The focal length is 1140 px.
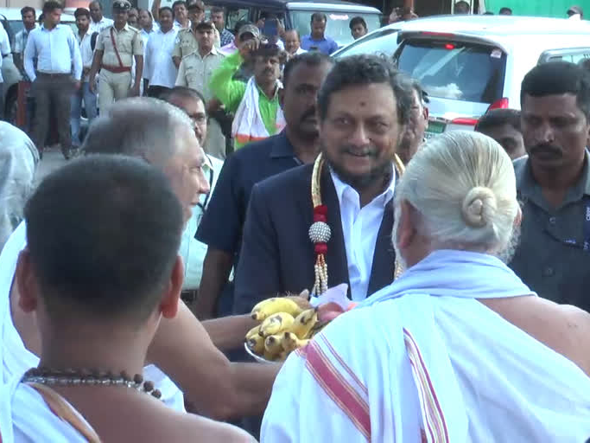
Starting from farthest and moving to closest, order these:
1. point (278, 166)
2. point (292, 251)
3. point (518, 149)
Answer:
point (518, 149) → point (278, 166) → point (292, 251)

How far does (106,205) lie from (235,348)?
5.20ft

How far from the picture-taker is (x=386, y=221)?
3755mm

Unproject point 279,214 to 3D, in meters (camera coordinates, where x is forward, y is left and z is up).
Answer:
(3.78, 0.05, 0.02)

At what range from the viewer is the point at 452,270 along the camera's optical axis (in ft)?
8.44

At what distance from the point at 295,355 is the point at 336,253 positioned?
107 cm

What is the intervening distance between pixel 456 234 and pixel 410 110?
5.04 ft

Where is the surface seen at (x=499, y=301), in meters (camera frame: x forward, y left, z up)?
(2.55, -0.46, -0.18)

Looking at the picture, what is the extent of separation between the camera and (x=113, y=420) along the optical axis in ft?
6.40

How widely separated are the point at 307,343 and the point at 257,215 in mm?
1197

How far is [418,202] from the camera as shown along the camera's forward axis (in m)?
2.64

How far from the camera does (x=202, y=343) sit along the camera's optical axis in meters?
2.80

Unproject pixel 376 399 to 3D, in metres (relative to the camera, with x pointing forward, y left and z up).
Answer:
(2.46, -0.17, -0.38)

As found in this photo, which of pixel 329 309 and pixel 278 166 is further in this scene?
pixel 278 166

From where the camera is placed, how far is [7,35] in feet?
52.9

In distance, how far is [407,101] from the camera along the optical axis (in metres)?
3.96

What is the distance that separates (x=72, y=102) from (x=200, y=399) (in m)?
12.7

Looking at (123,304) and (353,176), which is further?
(353,176)

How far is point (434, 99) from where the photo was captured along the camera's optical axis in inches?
362

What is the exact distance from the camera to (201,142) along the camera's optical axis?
5365 mm

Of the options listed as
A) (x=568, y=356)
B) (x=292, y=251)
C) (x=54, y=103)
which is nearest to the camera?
(x=568, y=356)

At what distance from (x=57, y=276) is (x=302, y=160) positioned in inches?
109
